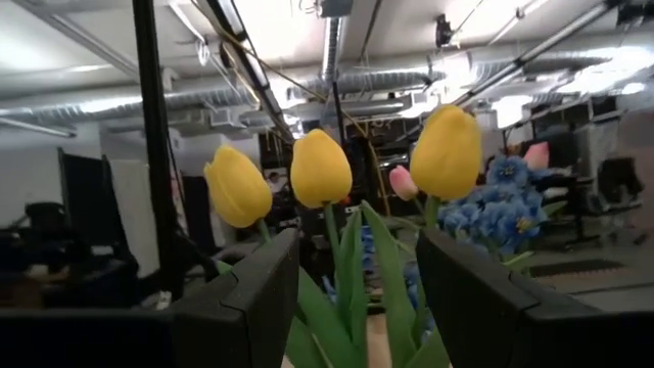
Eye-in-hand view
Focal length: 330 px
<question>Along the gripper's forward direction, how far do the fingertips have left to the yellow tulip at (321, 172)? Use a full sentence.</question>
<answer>Along the tool axis, the yellow tulip at (321, 172) sits beyond the tool tip by 8.4 centimeters.</answer>
